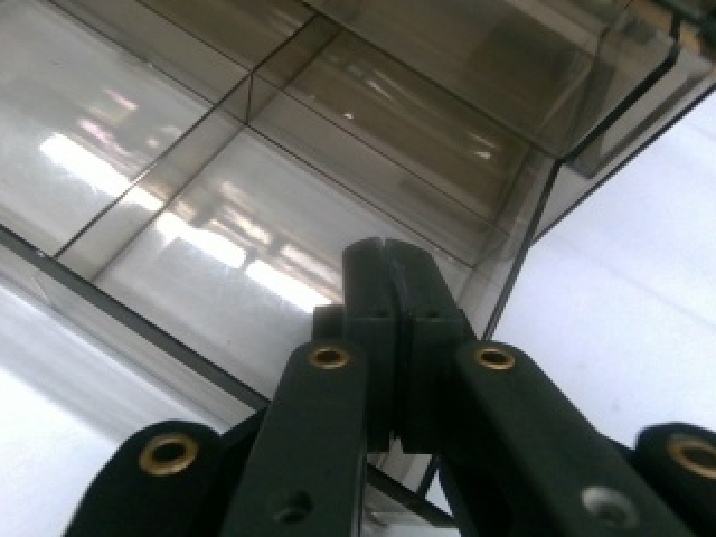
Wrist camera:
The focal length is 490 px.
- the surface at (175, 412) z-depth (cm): 9
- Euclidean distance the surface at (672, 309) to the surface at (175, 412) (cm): 15
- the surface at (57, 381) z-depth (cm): 9
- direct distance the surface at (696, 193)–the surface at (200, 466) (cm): 21
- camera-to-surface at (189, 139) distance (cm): 13
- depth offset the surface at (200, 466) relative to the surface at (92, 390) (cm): -4
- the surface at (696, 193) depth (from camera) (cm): 19
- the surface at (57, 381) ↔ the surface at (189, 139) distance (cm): 7
